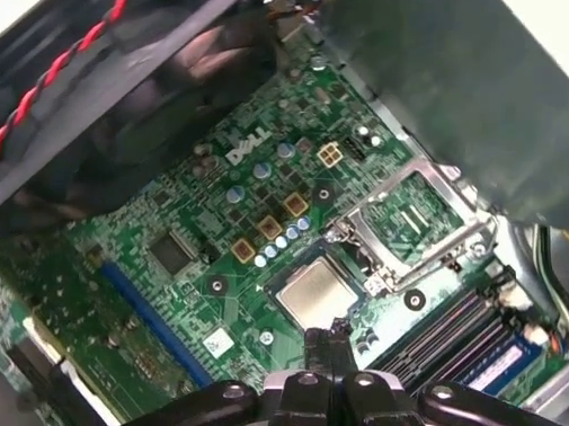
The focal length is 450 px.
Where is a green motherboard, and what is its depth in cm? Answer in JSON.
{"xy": [221, 246], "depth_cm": 23.9}
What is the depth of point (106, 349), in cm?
18.6
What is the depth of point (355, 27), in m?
0.20
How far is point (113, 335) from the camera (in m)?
0.20
